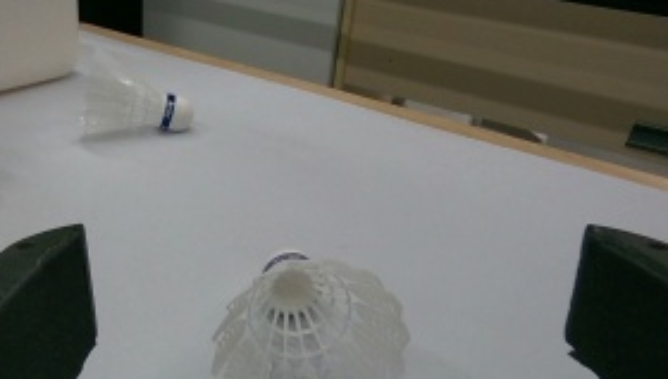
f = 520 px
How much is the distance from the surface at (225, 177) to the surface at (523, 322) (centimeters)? 18.9 cm.
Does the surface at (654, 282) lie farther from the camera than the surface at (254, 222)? No.
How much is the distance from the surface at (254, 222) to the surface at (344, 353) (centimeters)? 10.3 cm.
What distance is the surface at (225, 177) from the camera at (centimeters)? 32.6 cm.
